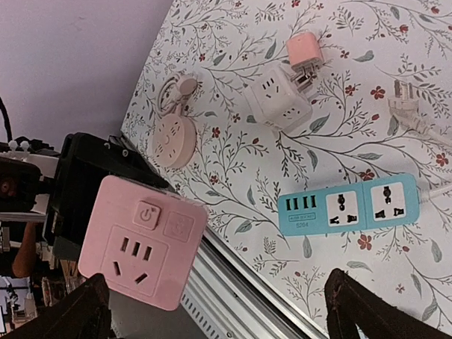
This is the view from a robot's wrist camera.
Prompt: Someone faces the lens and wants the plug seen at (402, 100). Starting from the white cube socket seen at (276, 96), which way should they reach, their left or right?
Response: left

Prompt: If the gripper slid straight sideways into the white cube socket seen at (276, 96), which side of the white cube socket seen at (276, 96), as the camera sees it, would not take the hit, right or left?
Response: right

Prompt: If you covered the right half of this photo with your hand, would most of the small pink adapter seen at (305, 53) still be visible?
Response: no

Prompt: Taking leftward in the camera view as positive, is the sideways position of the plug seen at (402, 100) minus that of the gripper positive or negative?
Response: negative

